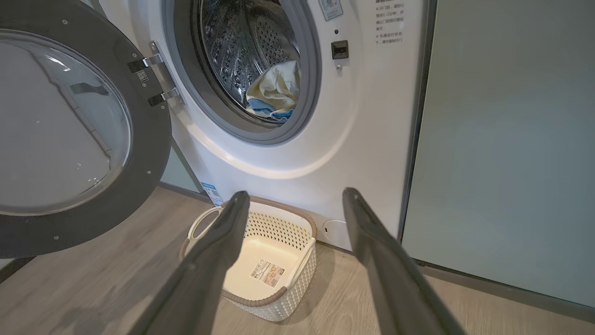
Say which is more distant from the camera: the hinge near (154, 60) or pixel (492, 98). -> The hinge near (154, 60), by depth.
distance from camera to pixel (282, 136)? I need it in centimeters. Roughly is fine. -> About 44 centimeters from the camera.
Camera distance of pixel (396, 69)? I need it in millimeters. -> I'd estimate 257 millimeters.
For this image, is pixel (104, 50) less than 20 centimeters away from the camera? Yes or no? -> No
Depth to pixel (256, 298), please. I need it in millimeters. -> Approximately 519 millimeters.
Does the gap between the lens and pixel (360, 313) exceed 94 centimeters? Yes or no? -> No
